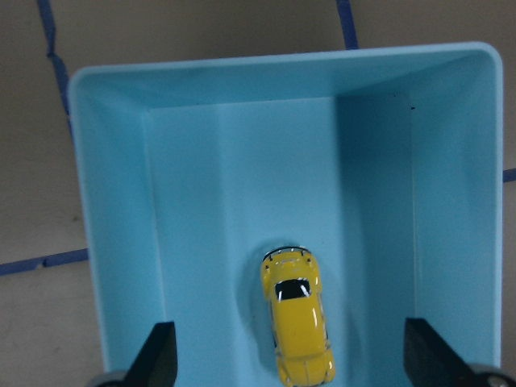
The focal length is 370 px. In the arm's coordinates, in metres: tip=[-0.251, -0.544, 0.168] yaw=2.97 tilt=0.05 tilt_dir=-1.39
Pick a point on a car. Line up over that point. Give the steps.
Car: pixel (291, 277)
Spot straight below the gripper: (278, 259)
Gap right in the picture ≈ 0.009 m
Gap up in the picture ≈ -0.013 m
Picture right, in the arm's axes = (cos(yaw), sin(yaw)) = (cos(2.97), sin(2.97)) = (-0.985, 0.171)
Picture up, in the arm's axes = (-sin(yaw), cos(yaw)) = (-0.171, -0.985)
Move = gap right · picture right + gap up · picture up = 0.009 · (-0.985, 0.171) + (-0.013) · (-0.171, -0.985) = (-0.007, 0.014) m
New position = tip + move = (-0.251, -0.544) + (-0.007, 0.014) = (-0.258, -0.530) m
Length of the move = √((-0.007)² + 0.014²) = 0.016 m
Lined up already (within 0.02 m)? 0.016 < 0.02, so yes
